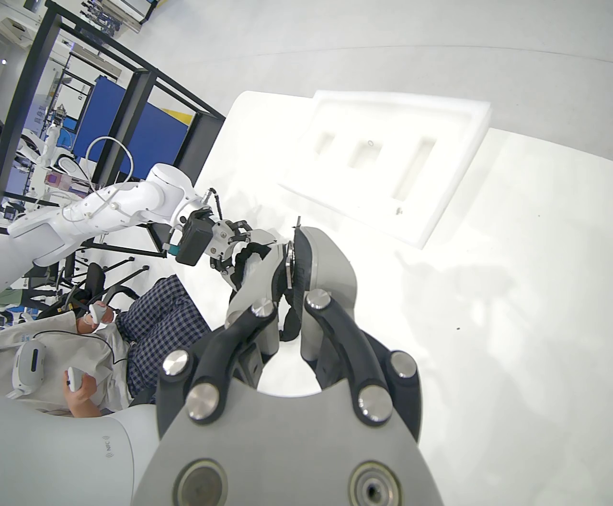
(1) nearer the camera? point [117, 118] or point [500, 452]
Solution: point [500, 452]
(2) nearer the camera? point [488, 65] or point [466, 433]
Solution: point [466, 433]
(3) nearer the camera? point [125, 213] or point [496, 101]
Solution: point [125, 213]
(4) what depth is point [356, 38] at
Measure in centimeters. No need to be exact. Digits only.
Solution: 124
